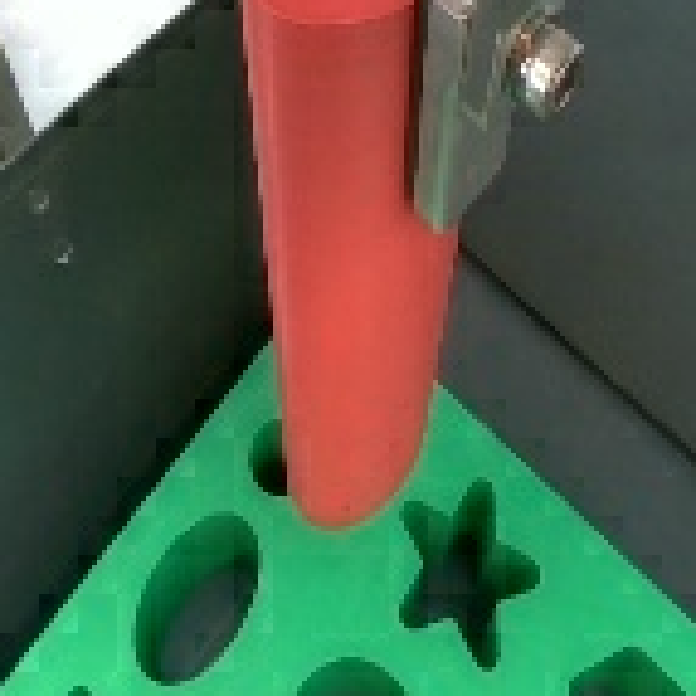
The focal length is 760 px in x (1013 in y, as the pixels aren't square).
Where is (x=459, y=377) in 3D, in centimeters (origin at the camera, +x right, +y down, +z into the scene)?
(5.7, 1.0, 39.3)

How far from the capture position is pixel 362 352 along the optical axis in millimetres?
178

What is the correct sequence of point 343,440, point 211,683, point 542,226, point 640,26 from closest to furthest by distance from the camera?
1. point 343,440
2. point 211,683
3. point 640,26
4. point 542,226

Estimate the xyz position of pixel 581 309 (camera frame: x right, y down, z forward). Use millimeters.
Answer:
(120, -16, 391)

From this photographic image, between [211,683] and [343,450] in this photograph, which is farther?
[211,683]

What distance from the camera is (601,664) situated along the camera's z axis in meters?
0.298

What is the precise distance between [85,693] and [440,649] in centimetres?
13.3

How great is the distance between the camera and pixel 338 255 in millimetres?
154

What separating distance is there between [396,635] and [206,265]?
14.4 centimetres

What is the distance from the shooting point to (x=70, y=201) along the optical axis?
0.280m

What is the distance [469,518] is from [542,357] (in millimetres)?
92

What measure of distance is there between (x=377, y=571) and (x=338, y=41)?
8.45 inches

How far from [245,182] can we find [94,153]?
0.079 m

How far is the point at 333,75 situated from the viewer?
12.0 centimetres

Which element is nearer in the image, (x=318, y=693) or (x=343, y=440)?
(x=343, y=440)

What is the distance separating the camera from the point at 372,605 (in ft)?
0.979

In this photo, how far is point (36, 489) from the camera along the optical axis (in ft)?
1.023

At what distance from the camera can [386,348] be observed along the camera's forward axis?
180 millimetres

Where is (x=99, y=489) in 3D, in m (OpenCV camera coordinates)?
(-0.109, 0.046, 0.336)

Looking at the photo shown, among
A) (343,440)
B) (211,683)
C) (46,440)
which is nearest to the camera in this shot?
(343,440)

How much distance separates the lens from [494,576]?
32.6 cm

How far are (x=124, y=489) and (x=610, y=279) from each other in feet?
0.808
